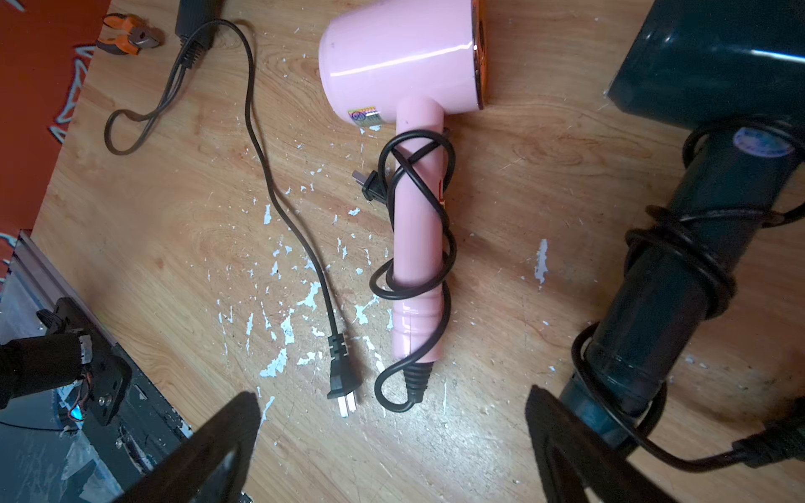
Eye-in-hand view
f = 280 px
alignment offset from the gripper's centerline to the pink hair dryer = Right 0.3 centimetres, up 11.1 centimetres
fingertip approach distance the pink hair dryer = 14.7 centimetres
